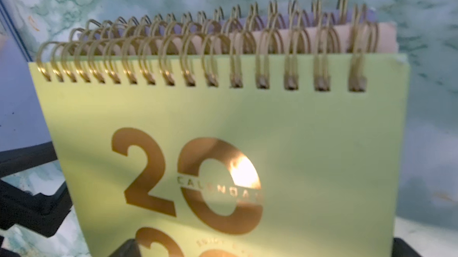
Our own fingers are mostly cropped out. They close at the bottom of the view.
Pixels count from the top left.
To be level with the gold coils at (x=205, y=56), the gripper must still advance 1.7cm.
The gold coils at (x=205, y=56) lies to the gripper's left.
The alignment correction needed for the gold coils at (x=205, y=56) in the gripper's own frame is 1.7cm left and 6.4cm up.
